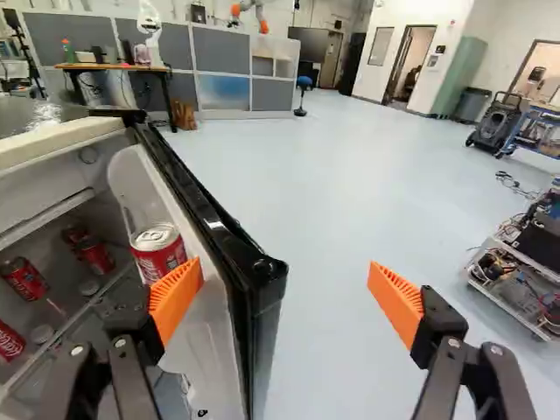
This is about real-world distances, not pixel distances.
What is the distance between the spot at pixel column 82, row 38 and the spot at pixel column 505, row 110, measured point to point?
around 587 cm
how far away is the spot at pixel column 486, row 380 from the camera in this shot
around 10 cm
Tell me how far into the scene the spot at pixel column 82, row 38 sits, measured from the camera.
around 212 cm
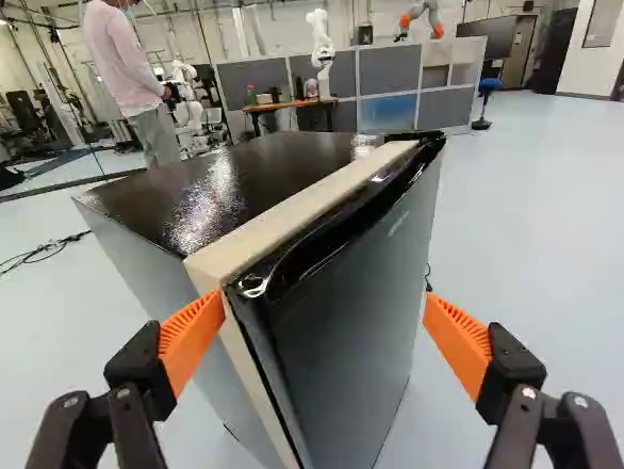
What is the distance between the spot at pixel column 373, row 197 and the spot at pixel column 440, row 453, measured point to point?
around 81 cm
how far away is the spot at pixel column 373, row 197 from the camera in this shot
around 29 cm
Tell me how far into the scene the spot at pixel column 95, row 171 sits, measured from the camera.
around 441 cm
